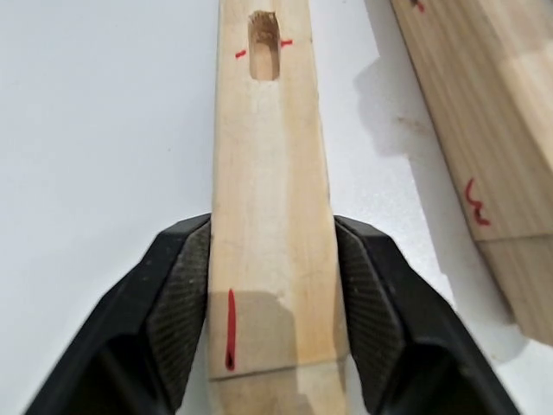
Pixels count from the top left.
Estimate the camera's range to the surface at (286,74). Answer in a sentence.
The distance from the camera to the surface at (286,74) is 10.0 centimetres.
Is distance camera to the outer leg @ (270,139) smaller than 5 centimetres? (Y/N)
N
How much distance separates the camera from the surface at (237,129)? Answer in a sentence.
Relative to the camera, the surface at (237,129) sits at a depth of 9.3 centimetres.
Roughly how much farther back than the surface at (247,195) is the surface at (402,58)? Answer in a sentence.
The depth of the surface at (402,58) exceeds that of the surface at (247,195) by 4.1 centimetres.
What's the distance from my viewpoint to the surface at (424,190)? Answer in a sentence.
Seen from the camera, the surface at (424,190) lies at a depth of 10.8 centimetres.
